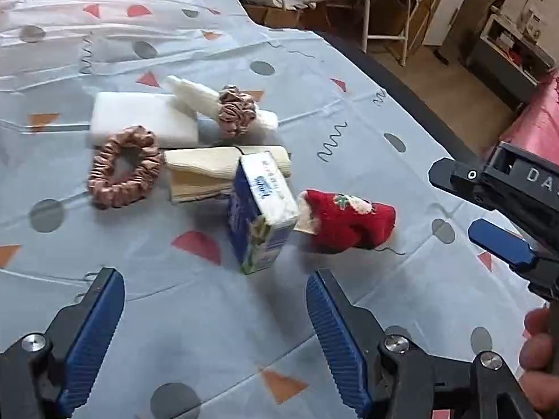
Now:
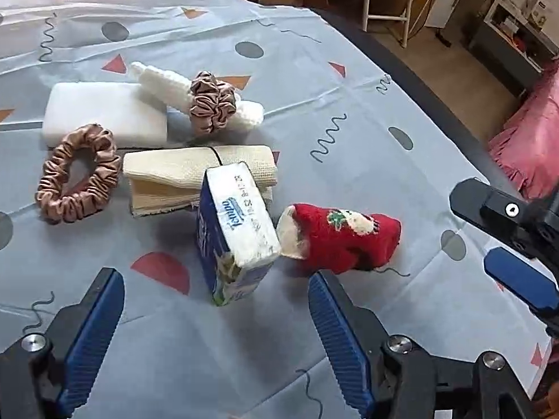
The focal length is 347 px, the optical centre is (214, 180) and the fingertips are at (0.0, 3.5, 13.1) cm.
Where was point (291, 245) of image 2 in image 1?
[305, 222]
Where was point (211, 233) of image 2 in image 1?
[245, 205]
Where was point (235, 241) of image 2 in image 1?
[265, 207]
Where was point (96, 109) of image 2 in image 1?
[136, 115]
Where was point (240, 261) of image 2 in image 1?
[270, 221]
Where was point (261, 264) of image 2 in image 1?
[286, 224]
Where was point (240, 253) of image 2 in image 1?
[269, 215]
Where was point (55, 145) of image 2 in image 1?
[102, 143]
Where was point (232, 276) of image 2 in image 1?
[262, 237]
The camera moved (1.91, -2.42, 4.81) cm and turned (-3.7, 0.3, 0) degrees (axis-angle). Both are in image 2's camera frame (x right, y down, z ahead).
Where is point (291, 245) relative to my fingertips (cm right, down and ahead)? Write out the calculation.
Match in image 1: (305, 222)
Lens distortion: small
Corrected for the turn = (305, 222) rotated by (3.7, -0.3, 0) degrees = (303, 199)
Disparity in y = 199 − 245 = -46 px
Pixels from centre = 199 − 180 = 19 px
Depth = (focal length × move down − pixels from centre × move ahead) / disparity = (347 × (-2.42) − 19 × 4.81) / (-46) = (-839.74 − 91.39) / (-46) = -931.13 / (-46) = 20.2 cm
Right of the camera ≈ 4.6 cm
Down from the camera ≈ 3.9 cm
From the fingertips = (right, down, depth) − fingertips = (4.6, 3.9, 20.2) − (0.0, 3.5, 13.1) = (4.6, 0.4, 7.1) cm
Between the fingers? no
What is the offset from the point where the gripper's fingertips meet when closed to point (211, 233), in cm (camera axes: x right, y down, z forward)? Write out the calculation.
Match in image 1: (245, 205)
Lens distortion: small
Corrected for the turn = (245, 205) rotated by (3.7, -0.3, 0) degrees = (243, 183)
Disparity in y = 183 − 233 = -50 px
Pixels from centre = 183 − 180 = 3 px
Depth = (focal length × move down − pixels from centre × move ahead) / disparity = (347 × (-2.42) − 3 × 4.81) / (-50) = (-839.74 − 14.43) / (-50) = -854.17 / (-50) = 17.1 cm
Right of the camera = (x − centre x) × depth / focal length = (211 − 214) × 17.1 / 347 = -0.1 cm
Down from the camera = (y − centre y) × depth / focal length = (233 − 180) × 17.1 / 347 = 2.6 cm
From the fingertips = (right, down, depth) − fingertips = (-0.1, 2.6, 17.1) − (0.0, 3.5, 13.1) = (-0.1, -0.9, 4.0) cm
Between the fingers? no
